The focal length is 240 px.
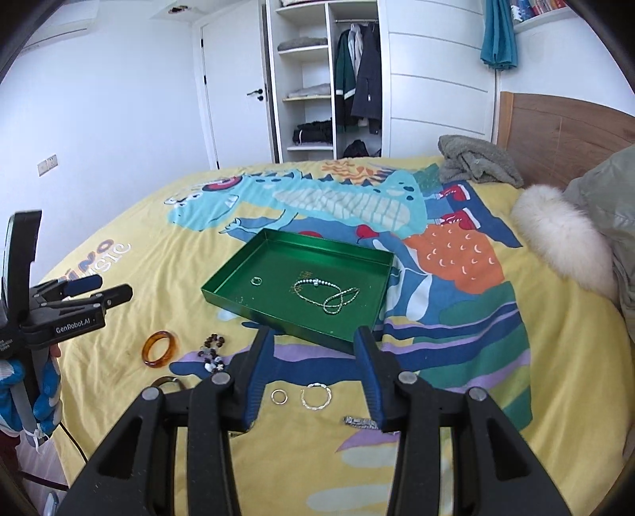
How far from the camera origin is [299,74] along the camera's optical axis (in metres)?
1.524

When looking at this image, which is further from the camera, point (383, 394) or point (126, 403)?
point (126, 403)

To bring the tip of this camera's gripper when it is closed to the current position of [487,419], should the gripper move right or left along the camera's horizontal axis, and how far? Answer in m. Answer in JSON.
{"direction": "right", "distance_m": 0.052}

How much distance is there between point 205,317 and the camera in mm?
394

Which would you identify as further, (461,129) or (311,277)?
(461,129)

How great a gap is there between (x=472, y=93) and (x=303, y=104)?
4.307 ft

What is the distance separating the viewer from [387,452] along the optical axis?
206 mm

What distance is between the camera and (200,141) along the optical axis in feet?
7.112

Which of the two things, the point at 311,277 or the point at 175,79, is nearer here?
the point at 311,277

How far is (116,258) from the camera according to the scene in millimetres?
567

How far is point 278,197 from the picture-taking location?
0.765m

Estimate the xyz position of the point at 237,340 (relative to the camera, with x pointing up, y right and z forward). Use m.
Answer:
(-0.113, -0.119, 0.353)

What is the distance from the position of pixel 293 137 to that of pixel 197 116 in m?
1.280

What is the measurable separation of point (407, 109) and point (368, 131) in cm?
44.8

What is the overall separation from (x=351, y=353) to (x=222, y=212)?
1.943 ft

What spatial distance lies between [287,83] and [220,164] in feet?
4.304

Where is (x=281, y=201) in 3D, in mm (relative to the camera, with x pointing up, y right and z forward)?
(207, -101, 740)

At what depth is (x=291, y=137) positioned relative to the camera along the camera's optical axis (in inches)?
65.11

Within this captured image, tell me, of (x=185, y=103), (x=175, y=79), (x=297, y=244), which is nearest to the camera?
(x=297, y=244)

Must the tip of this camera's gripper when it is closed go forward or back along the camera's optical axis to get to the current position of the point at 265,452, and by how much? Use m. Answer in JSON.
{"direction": "forward", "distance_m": 0.088}

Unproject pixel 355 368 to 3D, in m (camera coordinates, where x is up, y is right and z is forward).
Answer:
(-0.137, 0.055, 0.309)

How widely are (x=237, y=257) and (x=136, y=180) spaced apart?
184.6cm

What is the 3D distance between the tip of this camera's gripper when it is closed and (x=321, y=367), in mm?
213

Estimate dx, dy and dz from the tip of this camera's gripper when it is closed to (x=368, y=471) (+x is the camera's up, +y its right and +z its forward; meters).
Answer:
(-0.185, 0.058, 0.061)

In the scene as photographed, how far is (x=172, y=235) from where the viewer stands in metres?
0.621

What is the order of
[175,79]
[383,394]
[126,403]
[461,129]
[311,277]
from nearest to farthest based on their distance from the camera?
[383,394] < [126,403] < [311,277] < [461,129] < [175,79]

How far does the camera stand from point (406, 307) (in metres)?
0.369
